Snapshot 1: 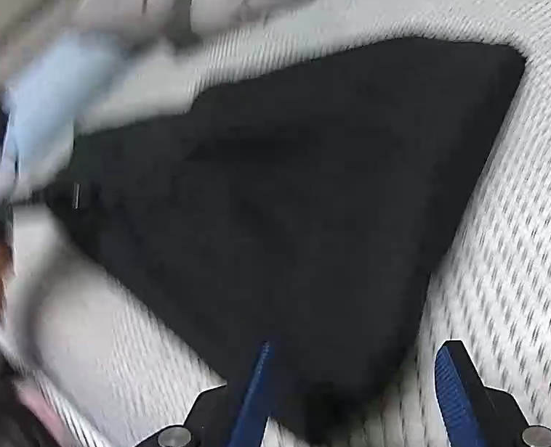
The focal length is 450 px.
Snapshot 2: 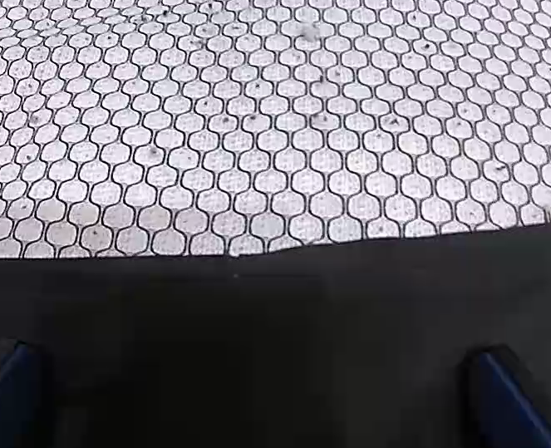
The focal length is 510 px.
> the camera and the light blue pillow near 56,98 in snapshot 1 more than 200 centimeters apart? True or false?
false
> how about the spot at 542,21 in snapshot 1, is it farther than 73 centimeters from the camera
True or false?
false
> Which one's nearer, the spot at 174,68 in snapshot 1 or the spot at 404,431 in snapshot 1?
the spot at 404,431 in snapshot 1
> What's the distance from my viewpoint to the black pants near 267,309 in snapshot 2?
~13.2 centimeters
